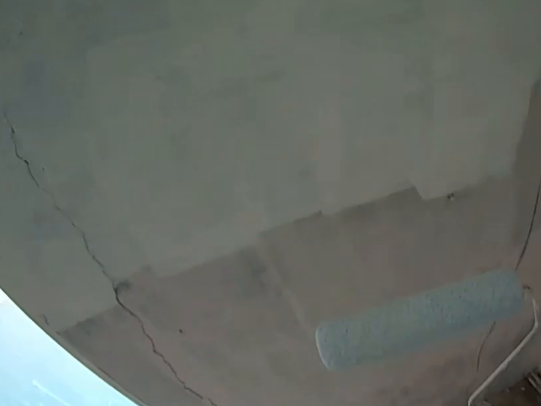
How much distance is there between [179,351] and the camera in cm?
90.8

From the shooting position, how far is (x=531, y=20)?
0.552 metres

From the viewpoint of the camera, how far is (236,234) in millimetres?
731

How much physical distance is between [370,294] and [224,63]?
669 mm

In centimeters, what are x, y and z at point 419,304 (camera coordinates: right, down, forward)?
(15.2, 10.6, 39.0)

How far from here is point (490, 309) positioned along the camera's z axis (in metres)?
0.366

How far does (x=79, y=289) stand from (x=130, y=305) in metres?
0.119

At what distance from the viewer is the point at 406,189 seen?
2.508 feet

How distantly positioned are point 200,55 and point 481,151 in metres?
0.583

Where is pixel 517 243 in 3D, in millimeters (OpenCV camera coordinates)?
(682, 107, 975)

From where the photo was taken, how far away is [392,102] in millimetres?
628

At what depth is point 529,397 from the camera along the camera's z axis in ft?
6.085

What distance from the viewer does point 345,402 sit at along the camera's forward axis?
135.4 centimetres

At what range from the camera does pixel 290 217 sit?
738 millimetres

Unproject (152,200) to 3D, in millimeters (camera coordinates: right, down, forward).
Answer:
(-193, -7, 638)
